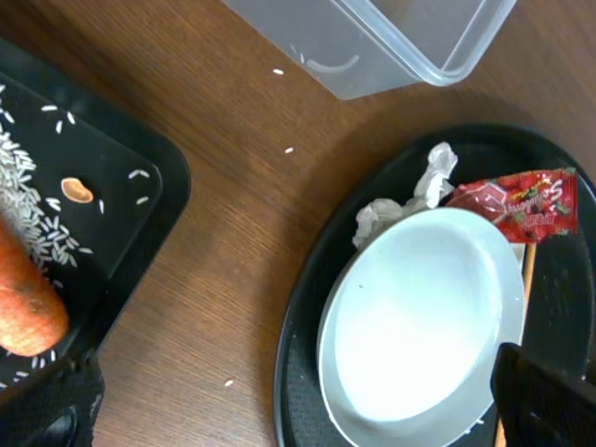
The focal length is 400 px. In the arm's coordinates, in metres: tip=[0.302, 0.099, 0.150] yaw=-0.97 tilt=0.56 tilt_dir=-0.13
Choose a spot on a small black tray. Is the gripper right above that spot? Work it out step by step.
Small black tray: pixel (576, 308)
Going straight down, the gripper lands at: (195, 267)
Offset right in the picture ≈ 0.364 m
Offset up in the picture ≈ -0.060 m
Picture right, in the arm's axes = (cos(yaw), sin(yaw)) = (cos(-0.97), sin(-0.97)) = (0.565, -0.825)
Picture up, in the arm's axes = (-sin(yaw), cos(yaw)) = (0.825, 0.565)
Move = offset right × picture right + offset up × picture up = 0.364 × (0.565, -0.825) + (-0.060) × (0.825, 0.565) = (0.156, -0.334) m
Target = tip + move = (0.302, 0.099) + (0.156, -0.334) = (0.458, -0.235) m
Distance to move = √(0.156² + (-0.334)²) = 0.369 m
Lined up (within 0.02 m)? 0.369 ≥ 0.02, so no
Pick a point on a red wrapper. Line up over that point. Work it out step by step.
Red wrapper: pixel (527, 200)
Going straight down, the gripper lands at: (195, 267)
Offset right in the picture ≈ 0.254 m
Offset up in the picture ≈ 0.043 m
Picture right, in the arm's axes = (cos(yaw), sin(yaw)) = (cos(-0.97), sin(-0.97)) = (0.565, -0.825)
Picture up, in the arm's axes = (-sin(yaw), cos(yaw)) = (0.825, 0.565)
Move = offset right × picture right + offset up × picture up = 0.254 × (0.565, -0.825) + 0.043 × (0.825, 0.565) = (0.179, -0.185) m
Target = tip + move = (0.302, 0.099) + (0.179, -0.185) = (0.481, -0.086) m
Distance to move = √(0.179² + (-0.185)²) = 0.257 m
Lined up before moving (within 0.02 m)? 0.257 ≥ 0.02, so no
